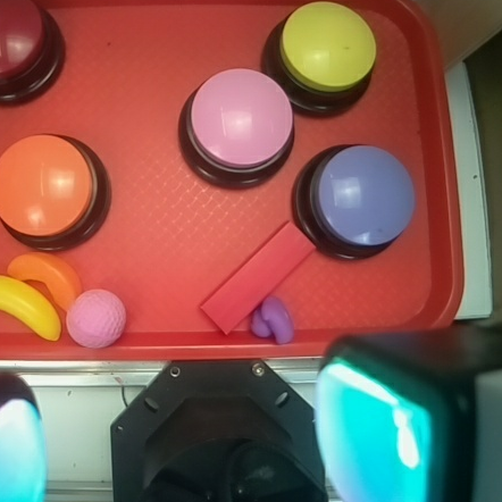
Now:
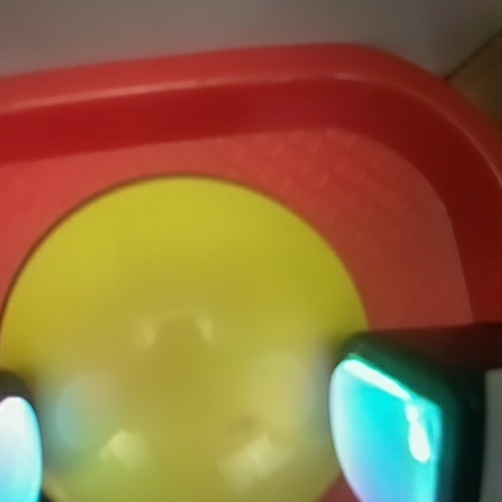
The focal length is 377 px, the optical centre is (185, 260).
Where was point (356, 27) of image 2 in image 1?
out of view
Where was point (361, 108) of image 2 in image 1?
[381, 6]
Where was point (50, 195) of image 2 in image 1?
[278, 19]
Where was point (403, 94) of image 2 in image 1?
[395, 2]
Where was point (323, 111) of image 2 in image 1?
[368, 5]
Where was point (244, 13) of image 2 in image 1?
out of view
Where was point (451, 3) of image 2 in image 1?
out of view
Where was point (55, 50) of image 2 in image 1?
out of view
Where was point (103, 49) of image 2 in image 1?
out of view
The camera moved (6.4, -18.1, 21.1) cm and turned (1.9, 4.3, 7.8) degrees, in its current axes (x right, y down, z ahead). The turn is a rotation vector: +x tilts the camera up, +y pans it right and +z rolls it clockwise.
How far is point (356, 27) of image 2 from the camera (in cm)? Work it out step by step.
Same point in image 1: out of view, so can't triangulate
Depth ≈ 9.1 cm
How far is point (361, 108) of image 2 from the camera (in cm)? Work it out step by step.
Same point in image 1: (381, 6)
Lens distortion: too large to triangulate
Depth ≈ 10.1 cm
